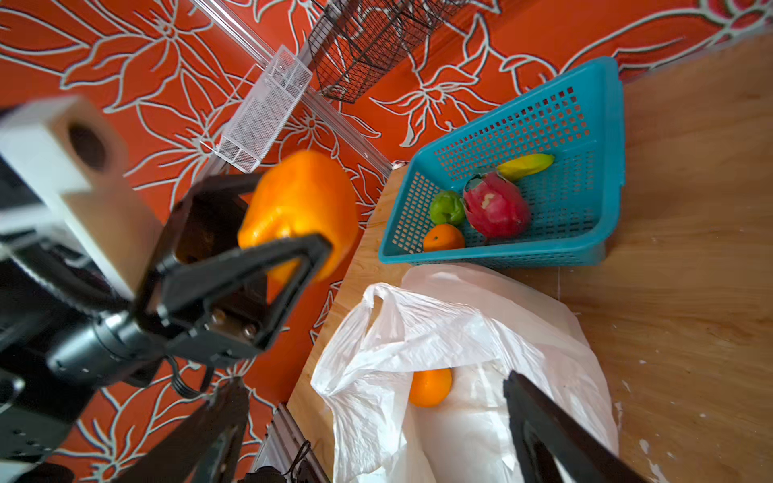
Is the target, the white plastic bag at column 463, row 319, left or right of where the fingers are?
right
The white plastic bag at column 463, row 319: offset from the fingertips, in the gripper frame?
right: 7.6 centimeters / down: 8.0 centimeters / forward: 11.5 centimeters
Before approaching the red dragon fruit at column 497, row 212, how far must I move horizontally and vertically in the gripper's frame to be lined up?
right: 17.1 centimeters / down: 5.7 centimeters
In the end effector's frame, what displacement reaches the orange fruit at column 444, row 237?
right: 12.2 centimeters / down: 13.3 centimeters / forward: 36.1 centimeters
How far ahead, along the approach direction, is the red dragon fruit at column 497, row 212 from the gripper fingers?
28.6 centimeters
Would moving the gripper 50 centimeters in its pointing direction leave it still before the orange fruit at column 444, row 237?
no
